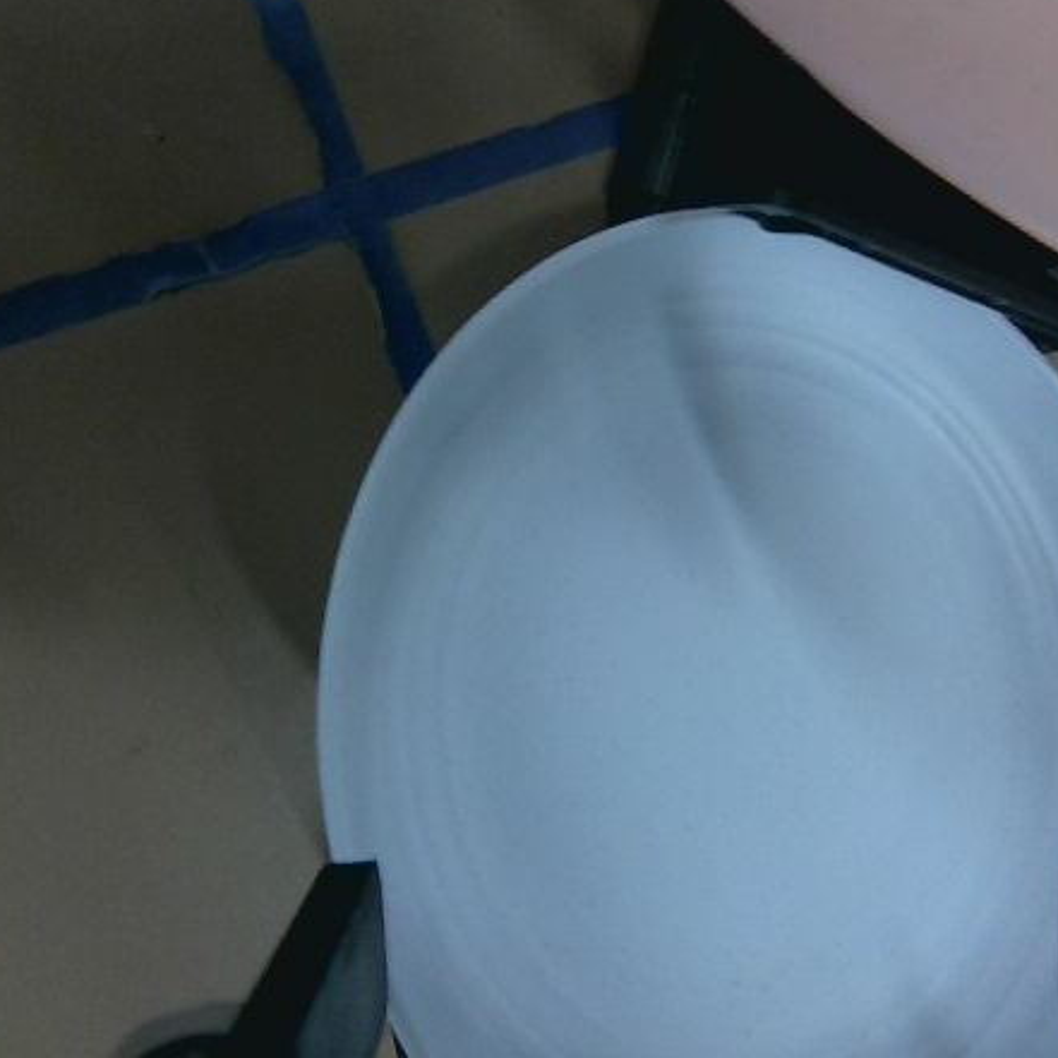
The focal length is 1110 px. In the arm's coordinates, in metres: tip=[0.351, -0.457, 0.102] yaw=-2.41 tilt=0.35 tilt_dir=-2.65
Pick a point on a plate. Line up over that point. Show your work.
Plate: pixel (752, 644)
Spot straight below the gripper: (560, 692)
Gap right in the picture ≈ 0.046 m
Gap up in the picture ≈ 0.005 m
Picture right, in the arm's axes = (cos(yaw), sin(yaw)) = (cos(-2.41), sin(-2.41)) = (-0.744, -0.668)
Picture up, in the arm's axes = (-sin(yaw), cos(yaw)) = (0.668, -0.744)
Move = gap right × picture right + gap up × picture up = 0.046 × (-0.744, -0.668) + 0.005 × (0.668, -0.744) = (-0.031, -0.034) m
Target = tip + move = (0.351, -0.457) + (-0.031, -0.034) = (0.320, -0.491) m
Distance to move = √((-0.031)² + (-0.034)²) = 0.046 m
Lined up to begin with (within 0.02 m)? 0.046 ≥ 0.02, so no
